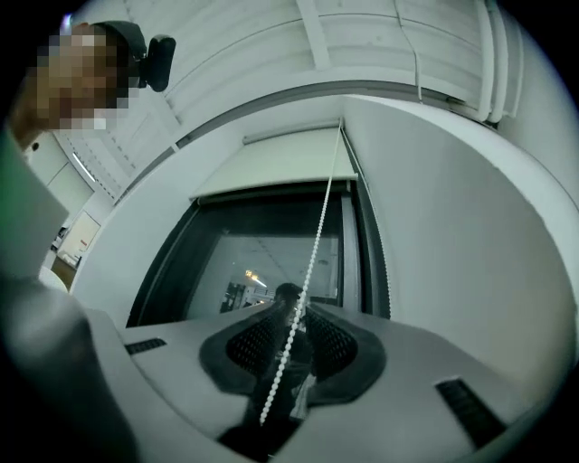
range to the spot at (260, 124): 86.9 cm
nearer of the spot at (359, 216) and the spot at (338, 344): The spot at (338, 344)
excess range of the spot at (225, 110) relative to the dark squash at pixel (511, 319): Not visible
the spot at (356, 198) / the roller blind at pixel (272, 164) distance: 38.9 cm
